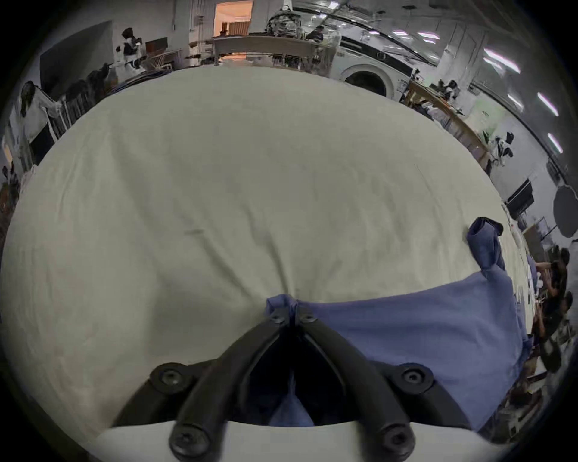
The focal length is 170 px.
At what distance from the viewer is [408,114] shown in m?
0.49
